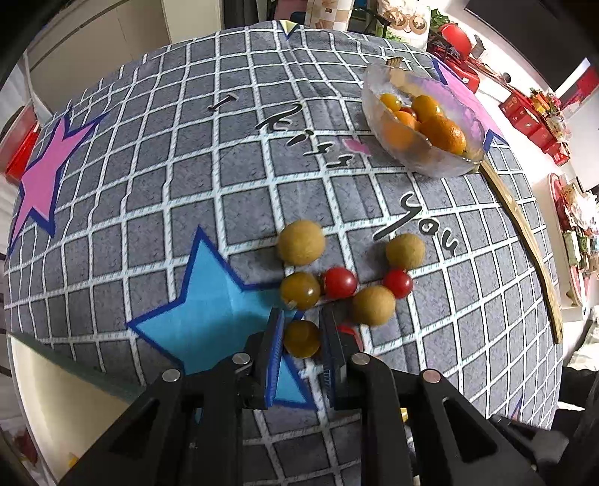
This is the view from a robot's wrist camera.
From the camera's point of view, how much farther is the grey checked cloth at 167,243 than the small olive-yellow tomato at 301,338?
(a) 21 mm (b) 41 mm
(a)
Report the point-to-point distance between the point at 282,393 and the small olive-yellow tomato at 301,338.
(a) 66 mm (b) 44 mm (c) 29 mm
(b)
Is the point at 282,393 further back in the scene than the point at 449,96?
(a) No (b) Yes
(a)
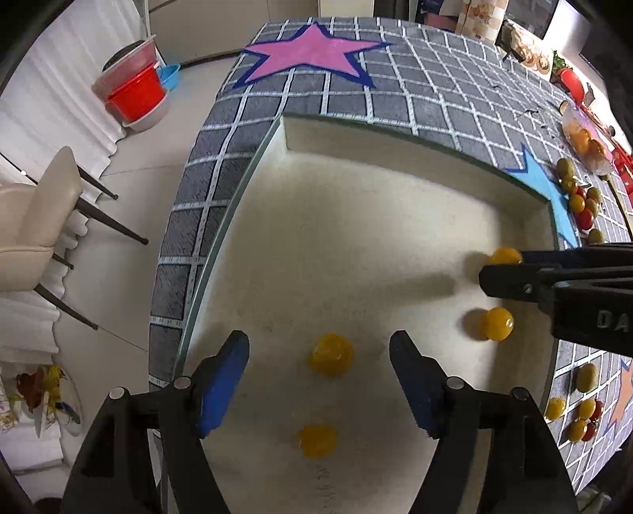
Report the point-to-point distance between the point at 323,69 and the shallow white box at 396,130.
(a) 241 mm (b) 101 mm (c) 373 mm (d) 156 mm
(d)
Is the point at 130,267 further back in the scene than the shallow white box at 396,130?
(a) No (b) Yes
(b)
